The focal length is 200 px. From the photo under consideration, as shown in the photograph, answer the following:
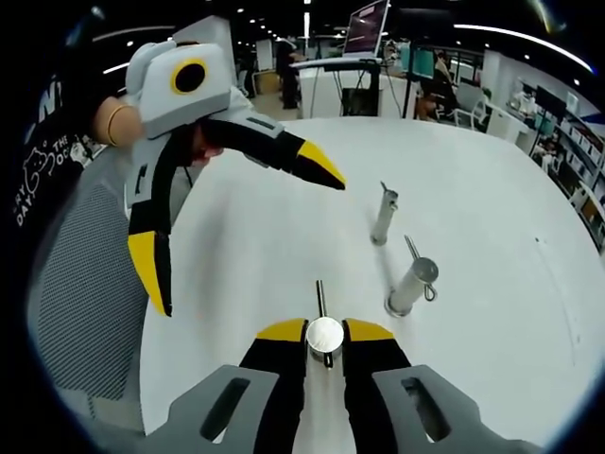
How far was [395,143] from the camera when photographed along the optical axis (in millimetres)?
365

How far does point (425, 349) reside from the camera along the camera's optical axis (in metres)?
0.13

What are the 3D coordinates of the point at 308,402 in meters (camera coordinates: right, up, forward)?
(-0.005, -0.129, 0.109)

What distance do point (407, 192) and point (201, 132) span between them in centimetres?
26.0

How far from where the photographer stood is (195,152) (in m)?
0.15

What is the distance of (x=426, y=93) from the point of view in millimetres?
1430

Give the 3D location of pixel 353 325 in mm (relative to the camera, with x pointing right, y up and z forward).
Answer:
(21, -53, 101)

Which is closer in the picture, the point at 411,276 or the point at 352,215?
the point at 411,276

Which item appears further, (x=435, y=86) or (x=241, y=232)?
(x=435, y=86)

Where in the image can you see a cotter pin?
(320, 298)

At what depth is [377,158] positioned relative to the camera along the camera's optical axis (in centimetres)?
32.1

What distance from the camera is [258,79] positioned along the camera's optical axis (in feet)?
11.55

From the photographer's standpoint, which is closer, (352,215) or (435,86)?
(352,215)

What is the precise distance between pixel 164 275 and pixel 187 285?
0.373 ft

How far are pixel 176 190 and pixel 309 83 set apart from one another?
183.6cm

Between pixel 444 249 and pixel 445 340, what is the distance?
0.10m

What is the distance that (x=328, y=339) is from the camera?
0.292 ft

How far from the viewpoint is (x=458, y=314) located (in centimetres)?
14.3
